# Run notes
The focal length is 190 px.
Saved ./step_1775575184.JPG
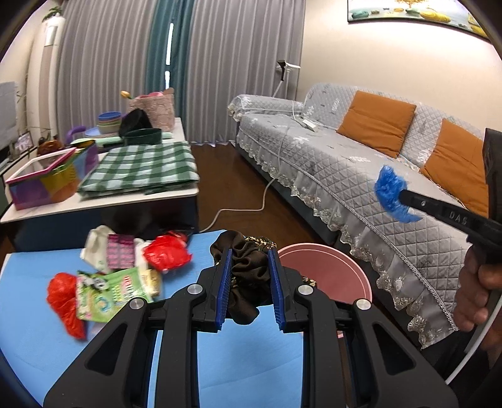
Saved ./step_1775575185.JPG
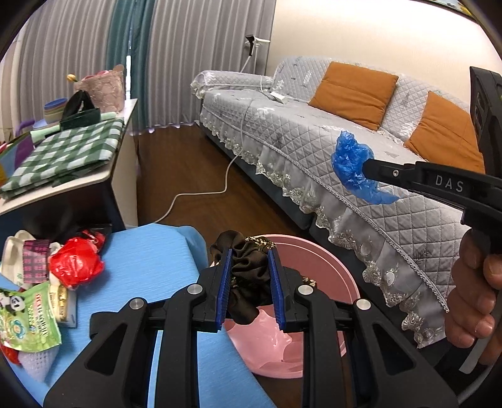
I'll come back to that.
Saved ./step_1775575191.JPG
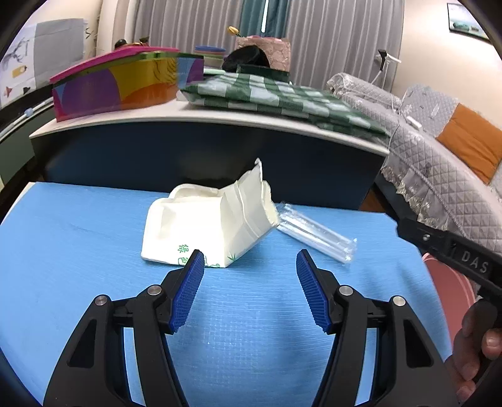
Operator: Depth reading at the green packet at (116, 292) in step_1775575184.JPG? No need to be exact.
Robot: 22cm
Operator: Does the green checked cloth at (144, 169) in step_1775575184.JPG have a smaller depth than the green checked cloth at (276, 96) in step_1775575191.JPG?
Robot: No
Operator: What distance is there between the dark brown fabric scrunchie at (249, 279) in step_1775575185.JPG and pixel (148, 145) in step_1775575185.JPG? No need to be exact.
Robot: 163cm
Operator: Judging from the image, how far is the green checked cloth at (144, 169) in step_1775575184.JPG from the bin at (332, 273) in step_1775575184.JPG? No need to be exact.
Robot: 53cm
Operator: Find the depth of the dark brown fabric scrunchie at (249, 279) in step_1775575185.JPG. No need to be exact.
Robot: 11cm
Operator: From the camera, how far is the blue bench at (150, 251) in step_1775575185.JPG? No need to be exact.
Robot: 24cm
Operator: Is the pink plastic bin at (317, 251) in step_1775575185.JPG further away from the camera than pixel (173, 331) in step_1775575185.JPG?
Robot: Yes
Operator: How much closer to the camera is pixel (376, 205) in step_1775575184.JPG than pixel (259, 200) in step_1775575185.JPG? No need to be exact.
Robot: 38cm
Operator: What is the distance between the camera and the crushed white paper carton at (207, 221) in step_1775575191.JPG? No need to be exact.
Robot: 19cm
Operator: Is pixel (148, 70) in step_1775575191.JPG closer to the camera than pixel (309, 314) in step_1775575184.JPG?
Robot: No
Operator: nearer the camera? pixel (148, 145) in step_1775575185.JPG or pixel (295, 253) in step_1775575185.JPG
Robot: Pixel (295, 253) in step_1775575185.JPG
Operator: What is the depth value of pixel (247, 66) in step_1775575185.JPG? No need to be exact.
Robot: 172cm
